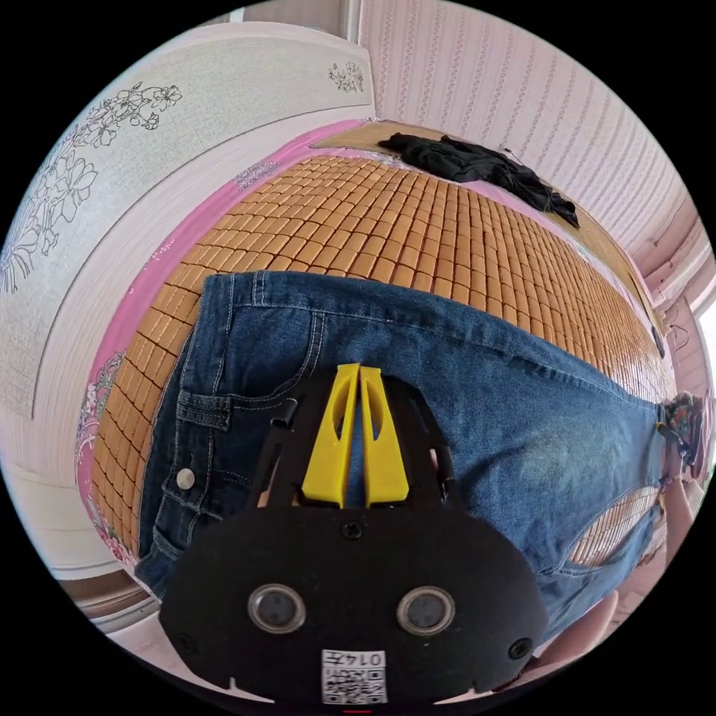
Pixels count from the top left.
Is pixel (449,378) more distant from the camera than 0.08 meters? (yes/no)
yes
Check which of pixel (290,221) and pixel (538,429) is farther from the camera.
pixel (290,221)
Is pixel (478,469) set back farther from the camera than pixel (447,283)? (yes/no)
no
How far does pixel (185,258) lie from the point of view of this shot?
0.21 meters
